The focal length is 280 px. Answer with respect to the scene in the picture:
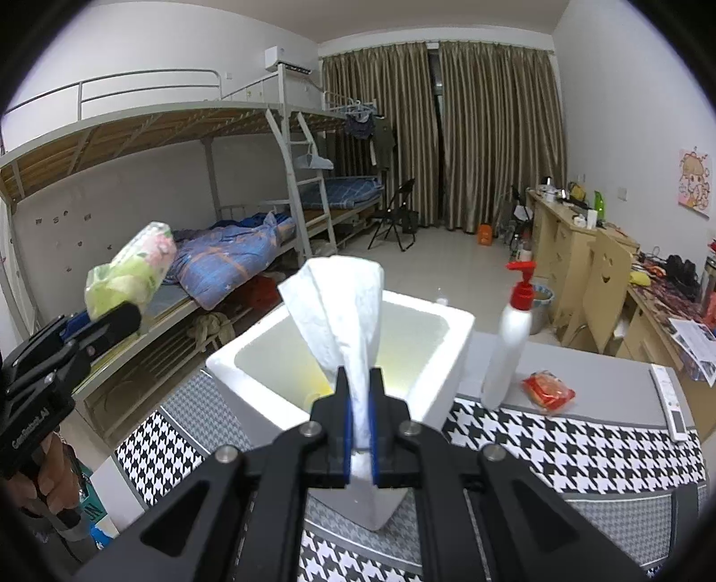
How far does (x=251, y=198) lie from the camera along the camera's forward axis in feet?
8.801

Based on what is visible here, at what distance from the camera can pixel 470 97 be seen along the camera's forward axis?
251.6 centimetres

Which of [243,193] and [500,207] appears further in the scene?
[500,207]

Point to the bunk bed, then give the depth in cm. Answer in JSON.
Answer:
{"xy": [172, 312], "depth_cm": 120.0}

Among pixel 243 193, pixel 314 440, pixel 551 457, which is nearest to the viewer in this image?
pixel 314 440

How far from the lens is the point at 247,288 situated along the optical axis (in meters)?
1.814

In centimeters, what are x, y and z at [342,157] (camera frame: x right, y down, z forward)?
(-24.5, -217.2, 364.5)

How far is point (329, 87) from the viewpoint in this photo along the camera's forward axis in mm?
3116

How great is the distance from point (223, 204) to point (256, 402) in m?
2.746

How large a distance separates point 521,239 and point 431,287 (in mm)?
1262

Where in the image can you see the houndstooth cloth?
[582, 443]

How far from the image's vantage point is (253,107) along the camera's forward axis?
1312mm

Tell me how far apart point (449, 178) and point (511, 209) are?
3.075 ft

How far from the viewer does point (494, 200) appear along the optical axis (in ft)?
10.210

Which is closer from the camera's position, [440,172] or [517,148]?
[517,148]

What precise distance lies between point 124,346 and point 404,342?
1.362 meters

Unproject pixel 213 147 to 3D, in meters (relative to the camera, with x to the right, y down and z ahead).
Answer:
(-1.398, -1.515, 2.045)

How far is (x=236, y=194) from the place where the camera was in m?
2.485

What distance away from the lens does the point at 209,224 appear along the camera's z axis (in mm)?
2258
